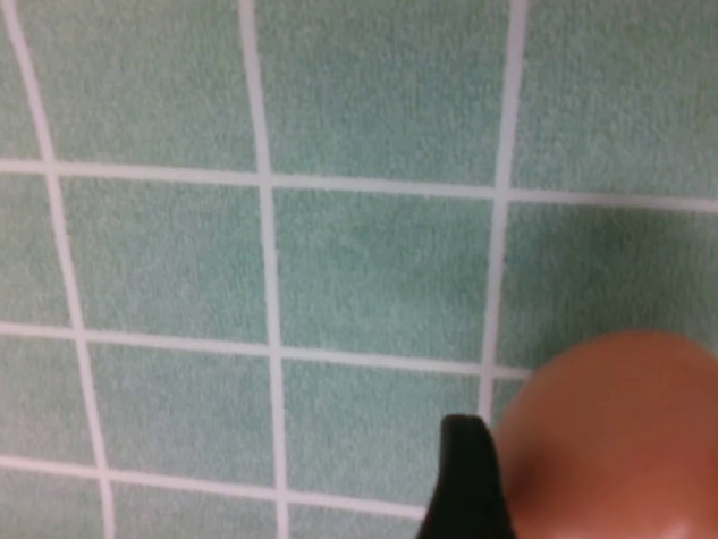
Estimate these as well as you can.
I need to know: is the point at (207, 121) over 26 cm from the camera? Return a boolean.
false
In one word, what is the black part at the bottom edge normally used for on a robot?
Gripping
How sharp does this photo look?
It is rather soft, with the things closest to the camera noticeably blurred.
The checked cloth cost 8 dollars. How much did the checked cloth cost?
8 dollars
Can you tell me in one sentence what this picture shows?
A smooth, rounded reddish-brown object sits beside a black gripper tip over a green surface with a grid of white lines.
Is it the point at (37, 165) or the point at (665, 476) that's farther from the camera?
the point at (37, 165)
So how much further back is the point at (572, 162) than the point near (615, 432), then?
2.1 cm
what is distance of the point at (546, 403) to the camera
12.4 cm
